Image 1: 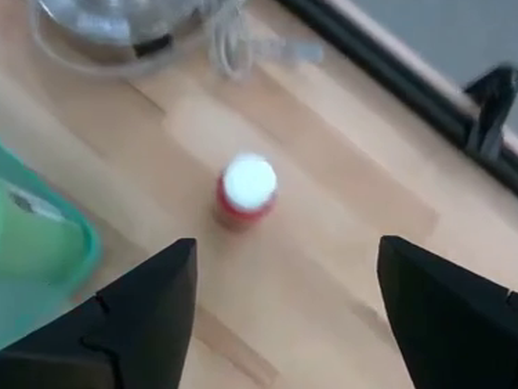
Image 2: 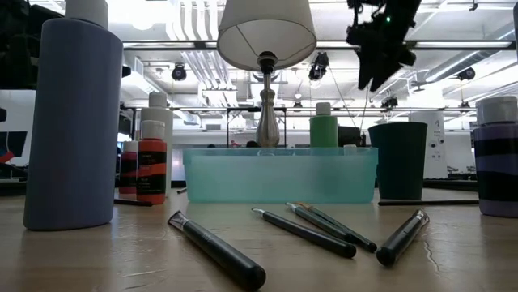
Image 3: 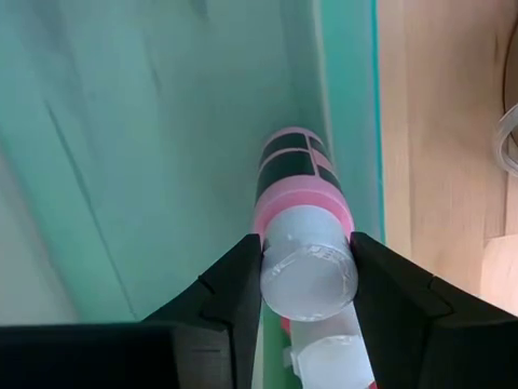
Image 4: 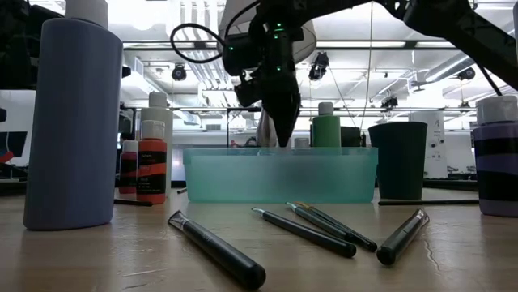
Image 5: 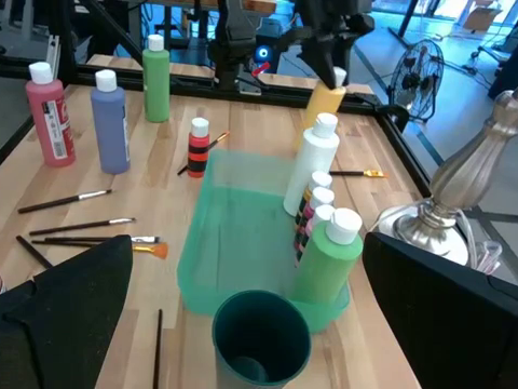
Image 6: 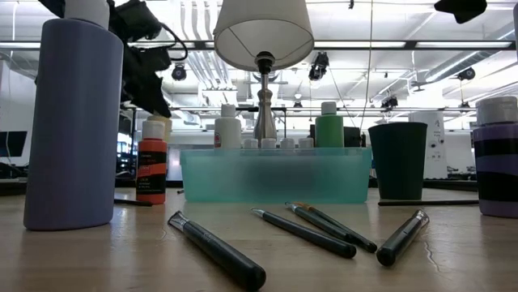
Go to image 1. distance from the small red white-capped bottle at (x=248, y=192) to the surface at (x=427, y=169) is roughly 183mm
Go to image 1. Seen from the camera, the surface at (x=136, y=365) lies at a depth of 65mm.
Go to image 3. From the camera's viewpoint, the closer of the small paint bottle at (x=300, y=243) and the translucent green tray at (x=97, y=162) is the small paint bottle.
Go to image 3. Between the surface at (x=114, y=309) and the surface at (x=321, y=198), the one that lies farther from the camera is the surface at (x=114, y=309).
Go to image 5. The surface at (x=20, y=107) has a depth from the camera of 2175mm.
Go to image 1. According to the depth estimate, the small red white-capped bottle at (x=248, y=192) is 227mm from the camera.
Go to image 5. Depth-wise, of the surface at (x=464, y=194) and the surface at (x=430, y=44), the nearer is the surface at (x=464, y=194).
